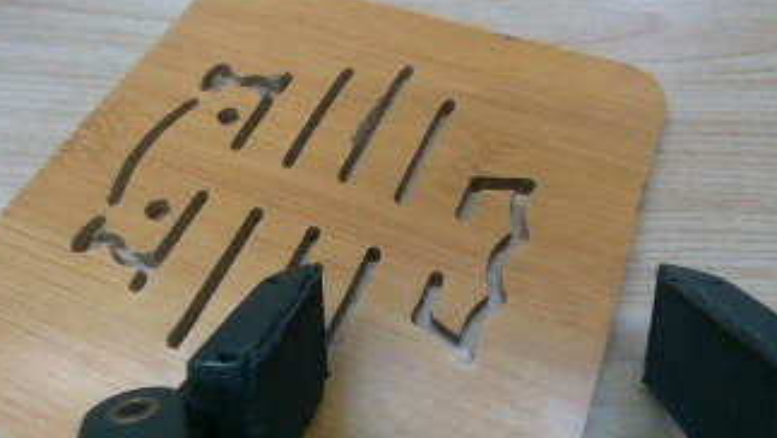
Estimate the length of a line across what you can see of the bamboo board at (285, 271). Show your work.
Real size ≈ 14.6 cm
Endpoints: (12, 204), (603, 349)
Size in pixels = √((603 - 12)² + (349 - 204)²) = 609 px
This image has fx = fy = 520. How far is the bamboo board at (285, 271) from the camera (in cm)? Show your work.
Depth = focal length · real size / size in pixels = 520 · 14.6 / 609 = 12.5 cm
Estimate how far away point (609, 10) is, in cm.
15.8
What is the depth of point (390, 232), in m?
0.123
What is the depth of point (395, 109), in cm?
14.0
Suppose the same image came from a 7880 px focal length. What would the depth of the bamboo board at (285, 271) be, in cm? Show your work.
Depth = focal length · real size / size in pixels = 7880 · 14.6 / 609 = 188.9 cm
